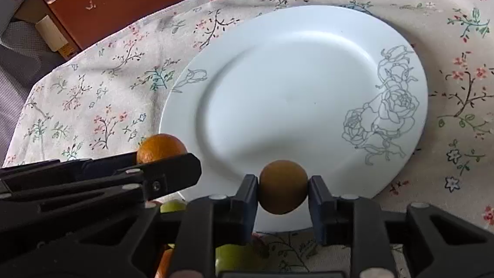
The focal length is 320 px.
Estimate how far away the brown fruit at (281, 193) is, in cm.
14.8
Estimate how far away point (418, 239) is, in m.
0.073
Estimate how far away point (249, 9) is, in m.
0.321
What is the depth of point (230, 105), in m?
0.256
